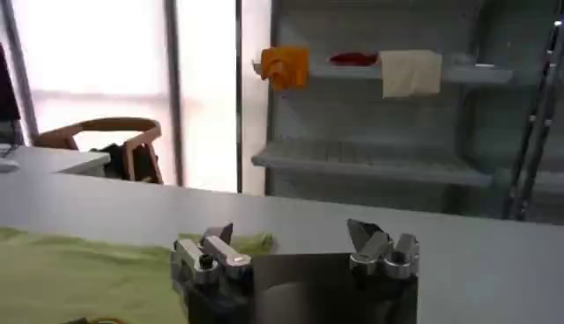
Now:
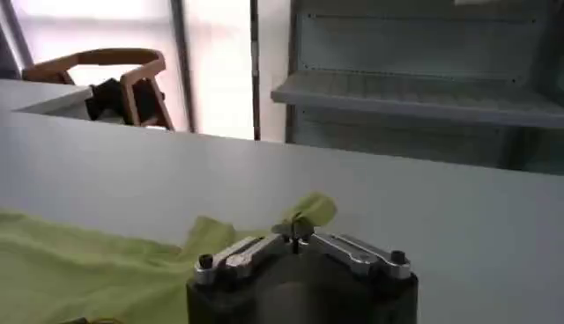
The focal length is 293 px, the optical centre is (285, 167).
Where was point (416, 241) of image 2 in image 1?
[331, 248]
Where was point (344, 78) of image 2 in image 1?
[311, 146]
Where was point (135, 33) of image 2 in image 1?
[135, 105]
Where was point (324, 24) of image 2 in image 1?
[295, 104]
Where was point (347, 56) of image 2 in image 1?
[314, 128]
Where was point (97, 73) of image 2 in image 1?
[99, 138]
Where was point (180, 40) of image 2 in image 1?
[175, 111]
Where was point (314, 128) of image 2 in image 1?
[289, 187]
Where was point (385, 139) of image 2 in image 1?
[349, 195]
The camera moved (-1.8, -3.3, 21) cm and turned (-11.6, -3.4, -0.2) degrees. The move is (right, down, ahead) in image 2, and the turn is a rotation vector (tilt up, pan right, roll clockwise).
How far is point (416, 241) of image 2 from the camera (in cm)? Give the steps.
Same point in image 1: (331, 248)
Lens distortion: small
With the camera's turn undone = (331, 248) rotated by (11.6, 3.4, 0.2) degrees = (347, 187)
Disparity in x = 347 - 416 = -69 px
Pixels from centre = 347 - 285 = 62 px
Depth = (focal length * move right - pixels from centre * move ahead) / disparity = (293 * (-1.8) - 62 * 21) / (-69) = (-527.4 - 1302) / (-69) = -1829.4 / (-69) = 26.5 cm
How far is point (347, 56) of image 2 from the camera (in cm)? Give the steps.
Same point in image 1: (314, 128)
Lens distortion: small
With the camera's turn undone = (314, 128) rotated by (11.6, 3.4, 0.2) degrees = (334, 65)
Disparity in x = 334 - 347 = -13 px
Pixels from centre = 334 - 285 = 49 px
Depth = (focal length * move right - pixels from centre * move ahead) / disparity = (293 * (-1.8) - 49 * 21) / (-13) = (-527.4 - 1029) / (-13) = -1556.4 / (-13) = 119.7 cm
